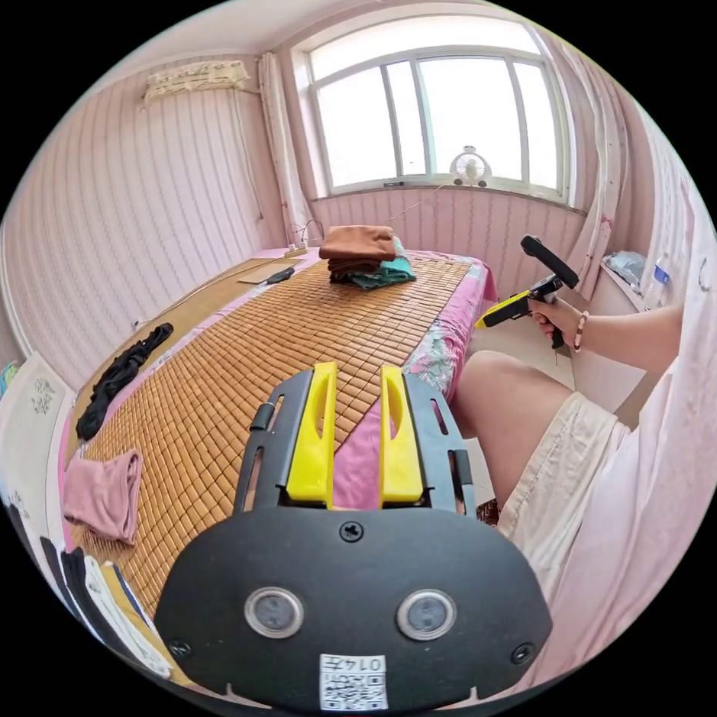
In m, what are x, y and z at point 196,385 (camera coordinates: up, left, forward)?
(-0.073, 0.461, 0.509)

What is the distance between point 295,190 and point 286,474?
2.195 meters

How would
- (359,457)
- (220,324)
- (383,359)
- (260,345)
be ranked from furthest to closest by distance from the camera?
(220,324)
(260,345)
(383,359)
(359,457)

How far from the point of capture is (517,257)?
43.28 inches

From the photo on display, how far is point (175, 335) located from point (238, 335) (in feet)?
1.628

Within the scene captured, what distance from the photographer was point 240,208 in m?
1.440

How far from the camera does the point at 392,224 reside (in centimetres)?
145.9

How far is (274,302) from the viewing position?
0.809 meters

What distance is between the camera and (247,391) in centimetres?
47.0

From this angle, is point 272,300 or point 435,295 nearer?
point 435,295

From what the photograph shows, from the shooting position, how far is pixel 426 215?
4.175 feet

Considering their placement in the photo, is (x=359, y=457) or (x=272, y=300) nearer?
(x=359, y=457)

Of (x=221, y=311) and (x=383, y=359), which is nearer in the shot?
(x=383, y=359)

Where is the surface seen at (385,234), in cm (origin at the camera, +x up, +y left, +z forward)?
(45.6, -9.8, 71.9)

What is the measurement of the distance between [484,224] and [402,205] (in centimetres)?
58.8

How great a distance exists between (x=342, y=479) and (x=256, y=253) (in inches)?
79.82

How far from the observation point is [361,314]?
24.64 inches

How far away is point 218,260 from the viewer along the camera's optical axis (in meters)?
1.479

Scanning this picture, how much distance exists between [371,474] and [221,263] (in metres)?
1.961

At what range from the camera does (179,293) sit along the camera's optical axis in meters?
1.302

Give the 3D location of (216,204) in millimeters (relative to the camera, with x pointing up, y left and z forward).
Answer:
(1266, 1159, 1264)

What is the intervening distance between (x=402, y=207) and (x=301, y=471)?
1729 millimetres

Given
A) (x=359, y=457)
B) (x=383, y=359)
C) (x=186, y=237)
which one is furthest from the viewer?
(x=186, y=237)
